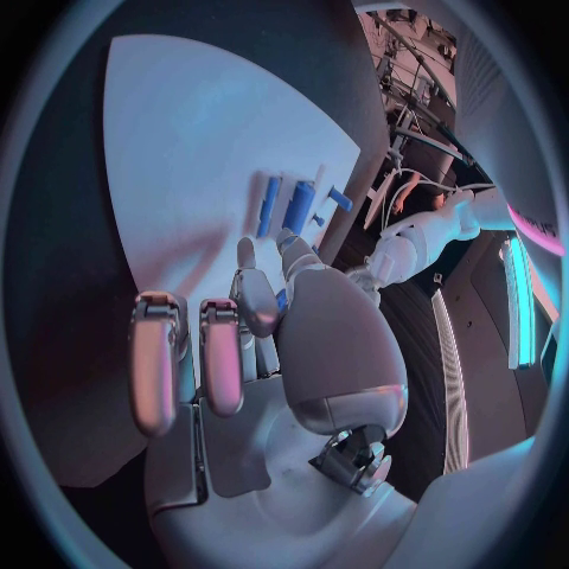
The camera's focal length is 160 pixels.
1. am i right that the spot at <328, 247> is further from camera than the spot at <315, 158>
Reply YES or NO.
YES.
2. Please identify which of the spot at <333, 217> and the spot at <210, 242> is nearest the camera. Answer in a sentence.
In this photo, of the spot at <333, 217> and the spot at <210, 242>, the one closer to the camera is the spot at <210, 242>.
3. Which is the far one, the spot at <225, 240> or the spot at <140, 282>? Answer in a sentence.
Depth comparison of the spot at <225, 240> and the spot at <140, 282>: the farther is the spot at <225, 240>.
4. Checking: how far is the spot at <299, 166> from my camera right now? Answer in a sentence.
From the lens, the spot at <299, 166> is about 16.5 cm away.
5. Work out how far the spot at <333, 217> is from the spot at <328, 247>. Reply in plain English.
Straight-line distance, the spot at <333, 217> to the spot at <328, 247>: 16.0 cm.
